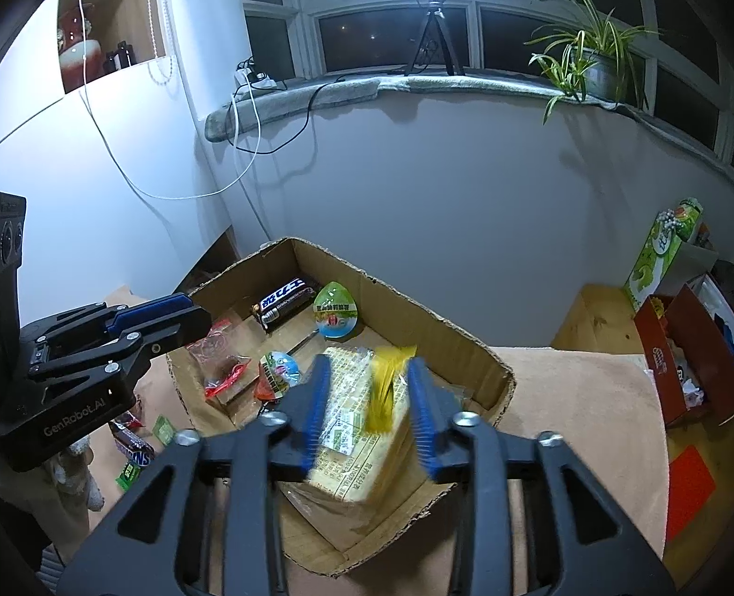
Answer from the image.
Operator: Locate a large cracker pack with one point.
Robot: (x=355, y=440)
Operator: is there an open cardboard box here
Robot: Yes.
